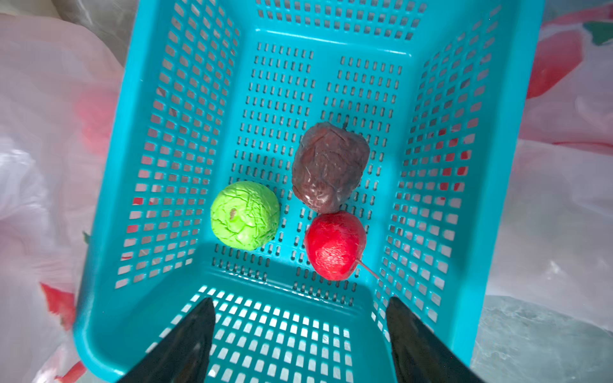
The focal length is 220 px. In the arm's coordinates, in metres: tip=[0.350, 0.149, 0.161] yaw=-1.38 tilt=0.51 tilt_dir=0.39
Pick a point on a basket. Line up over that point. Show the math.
Basket: at (239, 72)
Where the gripper would land: (313, 254)
Gap right in the image ≈ -0.092 m
Gap up in the image ≈ 0.183 m
Image right, in the arm's axes = (cos(yaw), sin(yaw)) = (cos(-1.38), sin(-1.38)) = (0.190, -0.982)
Image up, in the arm's axes = (-sin(yaw), cos(yaw)) = (0.982, 0.190)
Move = gap right · image right + gap up · image up = -0.092 · (0.190, -0.982) + 0.183 · (0.982, 0.190) = (0.162, 0.125) m
Target = tip + move = (0.350, 0.149) + (0.162, 0.125) = (0.512, 0.274) m
Length of the move = √(0.162² + 0.125²) = 0.205 m
Lined up already (within 0.02 m)? 0.205 ≥ 0.02, so no
